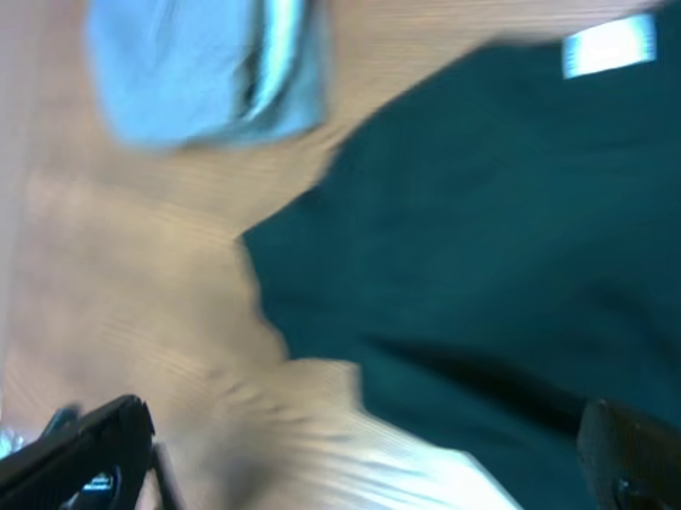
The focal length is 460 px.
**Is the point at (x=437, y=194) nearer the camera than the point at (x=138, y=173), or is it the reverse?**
The point at (x=437, y=194)

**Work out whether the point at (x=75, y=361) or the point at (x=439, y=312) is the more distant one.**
The point at (x=75, y=361)

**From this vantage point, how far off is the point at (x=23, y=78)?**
72.1 centimeters

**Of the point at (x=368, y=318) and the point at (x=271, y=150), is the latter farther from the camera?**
Yes

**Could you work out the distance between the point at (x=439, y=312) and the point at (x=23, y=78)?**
73.1 centimeters

